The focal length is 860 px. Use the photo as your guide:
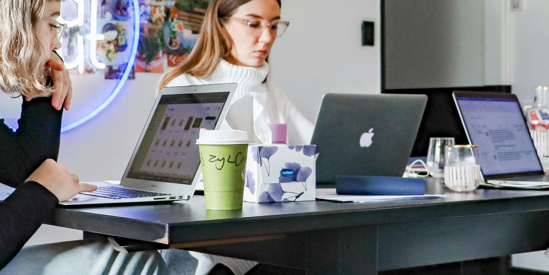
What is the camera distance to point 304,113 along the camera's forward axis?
13.4ft

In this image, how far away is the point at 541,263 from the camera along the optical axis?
443 centimetres

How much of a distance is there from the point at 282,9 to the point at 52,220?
269cm

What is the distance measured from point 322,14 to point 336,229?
285 centimetres

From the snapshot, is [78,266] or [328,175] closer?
[78,266]

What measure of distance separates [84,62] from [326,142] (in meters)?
1.89

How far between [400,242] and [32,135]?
29.0 inches

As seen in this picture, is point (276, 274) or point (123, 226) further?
point (276, 274)

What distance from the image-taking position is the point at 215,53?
111 inches

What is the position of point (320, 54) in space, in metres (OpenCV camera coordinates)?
(0.22, -0.40, 4.14)

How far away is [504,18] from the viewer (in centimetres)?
490

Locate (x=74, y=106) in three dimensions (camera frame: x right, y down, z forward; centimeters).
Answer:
(-80, -13, 351)

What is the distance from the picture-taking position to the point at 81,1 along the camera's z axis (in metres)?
3.50

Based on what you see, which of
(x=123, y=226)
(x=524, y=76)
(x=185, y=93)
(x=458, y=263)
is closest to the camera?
(x=123, y=226)

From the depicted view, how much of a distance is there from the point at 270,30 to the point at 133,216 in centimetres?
164

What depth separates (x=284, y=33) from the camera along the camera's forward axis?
158 inches

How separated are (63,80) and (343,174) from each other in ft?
2.11

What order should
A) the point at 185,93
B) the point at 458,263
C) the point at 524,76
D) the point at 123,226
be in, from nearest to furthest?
the point at 123,226
the point at 185,93
the point at 458,263
the point at 524,76

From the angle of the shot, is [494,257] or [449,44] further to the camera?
[449,44]

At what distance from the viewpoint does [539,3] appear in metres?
4.67

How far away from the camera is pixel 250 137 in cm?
264

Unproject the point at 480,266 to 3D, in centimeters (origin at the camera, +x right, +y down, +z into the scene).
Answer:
(61, 38, 251)

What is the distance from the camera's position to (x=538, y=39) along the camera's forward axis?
15.4 feet
